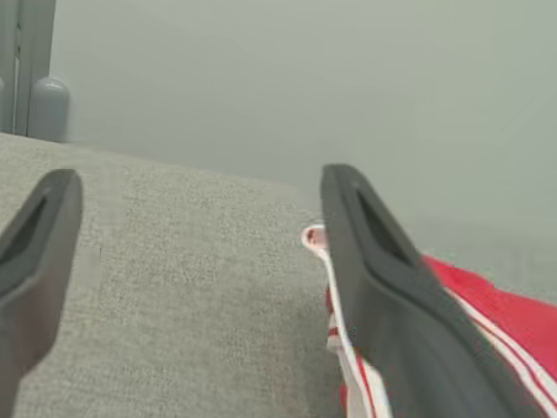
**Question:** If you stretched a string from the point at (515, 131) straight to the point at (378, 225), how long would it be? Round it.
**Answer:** 67 cm

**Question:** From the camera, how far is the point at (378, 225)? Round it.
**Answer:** 10 cm

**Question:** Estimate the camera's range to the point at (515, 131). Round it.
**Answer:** 71 cm

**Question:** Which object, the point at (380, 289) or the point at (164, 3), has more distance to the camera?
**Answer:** the point at (164, 3)

